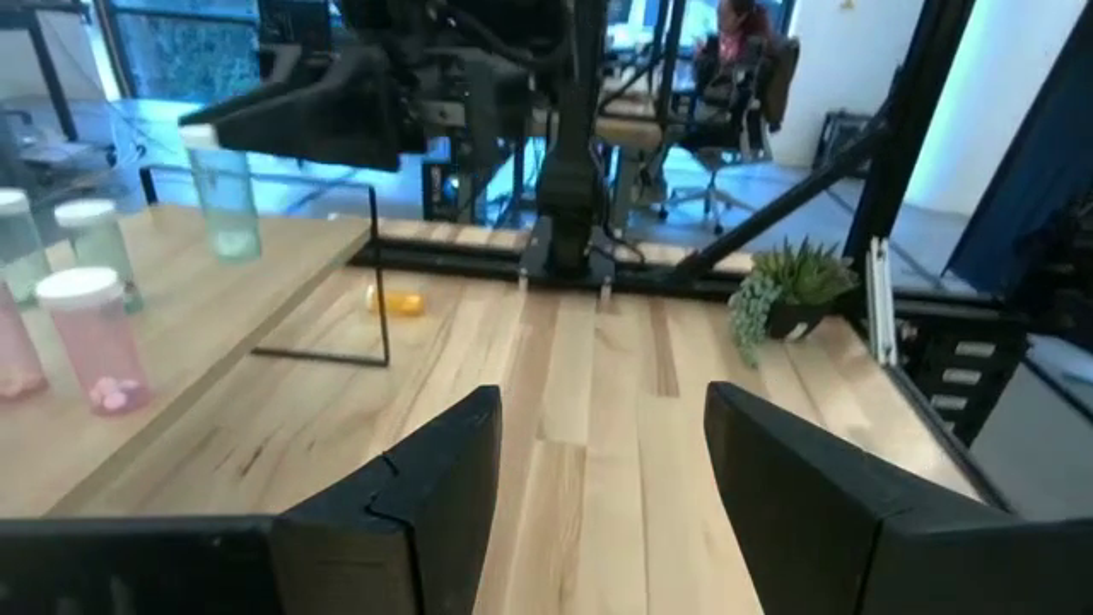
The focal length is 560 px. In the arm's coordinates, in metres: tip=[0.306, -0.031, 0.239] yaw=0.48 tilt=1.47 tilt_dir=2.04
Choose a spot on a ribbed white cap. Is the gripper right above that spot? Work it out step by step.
Ribbed white cap: pixel (12, 197)
Where the gripper would land: below the picture
Gap right in the picture ≈ -0.312 m
Gap up in the picture ≈ 0.215 m
Picture right, in the arm's axes = (cos(yaw), sin(yaw)) = (cos(0.48), sin(0.48)) = (0.887, 0.462)
Picture up, in the arm's axes = (-sin(yaw), cos(yaw)) = (-0.462, 0.887)
Move = gap right × picture right + gap up × picture up = -0.312 × (0.887, 0.462) + 0.215 × (-0.462, 0.887) = (-0.376, 0.047) m
Goal = tip + move = (0.306, -0.031) + (-0.376, 0.047) = (-0.070, 0.016) m
Length of the move = √((-0.376)² + 0.047²) = 0.379 m
Lined up (within 0.02 m)? 0.379 ≥ 0.02, so no
